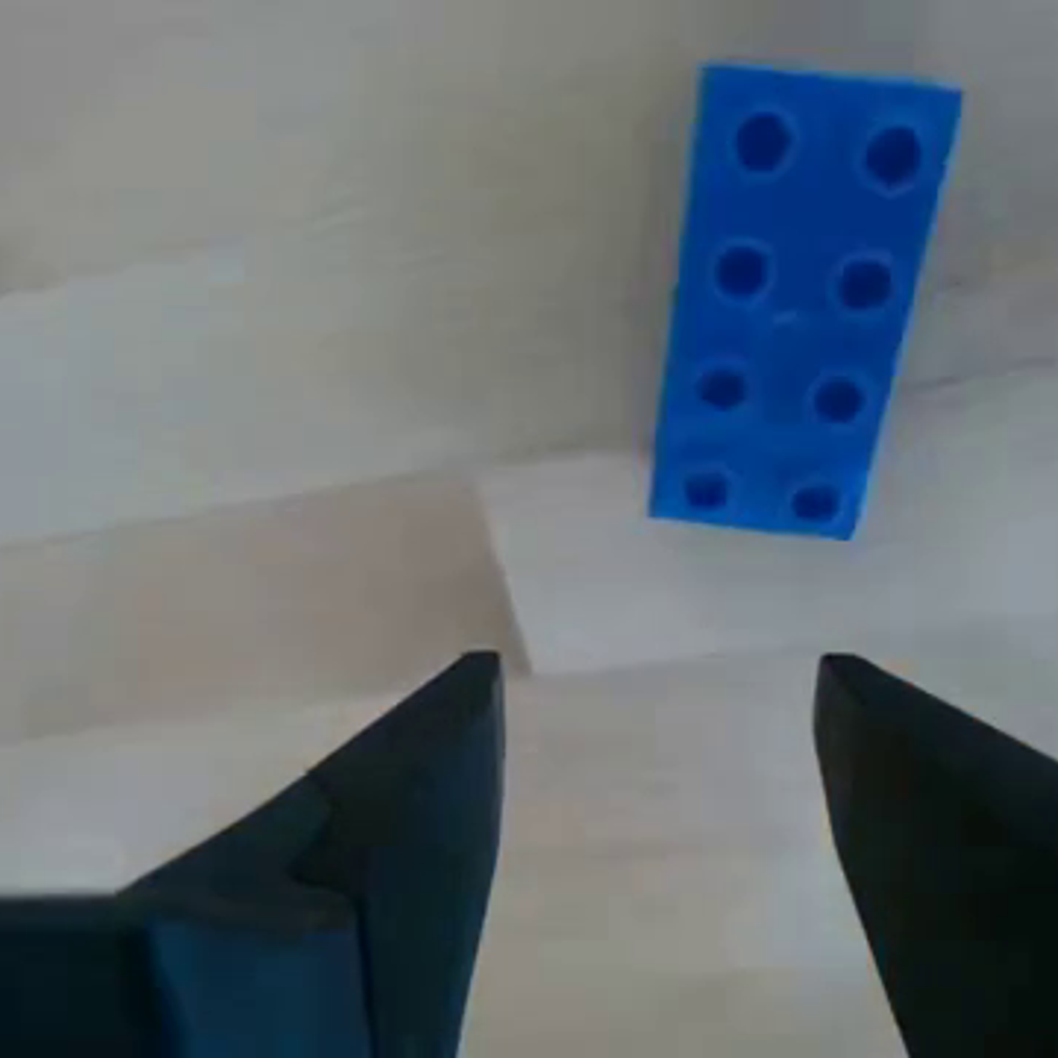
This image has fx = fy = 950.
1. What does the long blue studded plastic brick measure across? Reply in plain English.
Looks like 1.2 inches.
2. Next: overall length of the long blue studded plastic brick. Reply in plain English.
around 2.4 inches
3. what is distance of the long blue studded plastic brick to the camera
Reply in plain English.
That's 4.9 inches.
